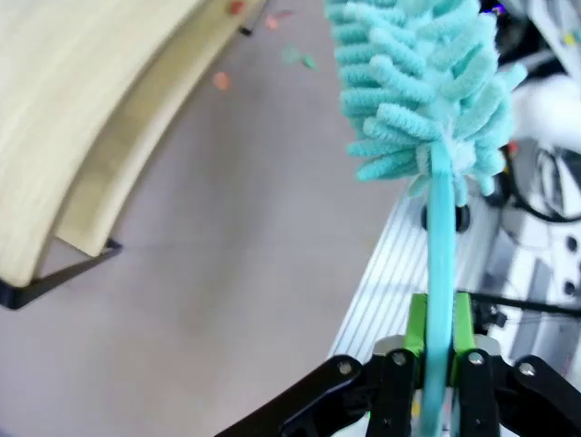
The point at 57,366 closer than 0.7 m to the lens?
[A] No [B] Yes
Answer:
B
What is the distance between the camera and the point at 195,182?
[A] 0.962 m [B] 0.495 m
Answer:
B
what depth is the point at 151,363 at
[A] 0.277 m [B] 0.418 m
Answer:
B
Depth of the point at 130,371 from the viewer?
[A] 0.616 m [B] 1.482 m [C] 0.956 m [D] 0.398 m
Answer:
D
Out of the point at 117,136 and the point at 205,75, which one is the farther away?
[A] the point at 117,136 [B] the point at 205,75
Answer:
B
